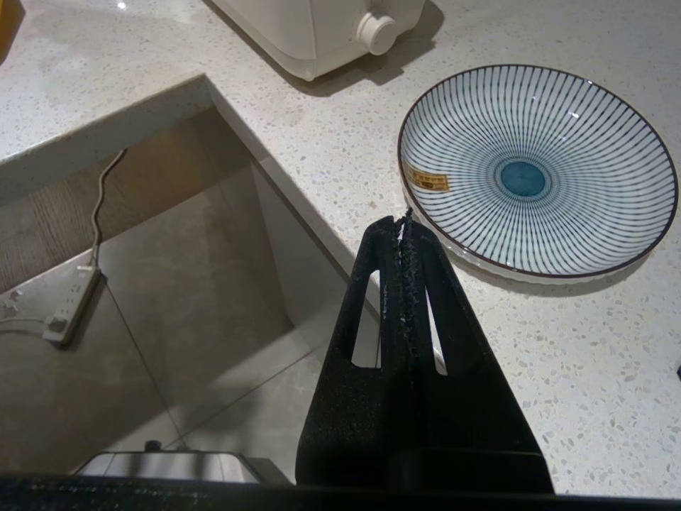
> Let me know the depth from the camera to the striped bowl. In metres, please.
Close to 0.334 m.
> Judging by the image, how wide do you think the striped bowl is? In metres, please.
It's about 0.183 m across.
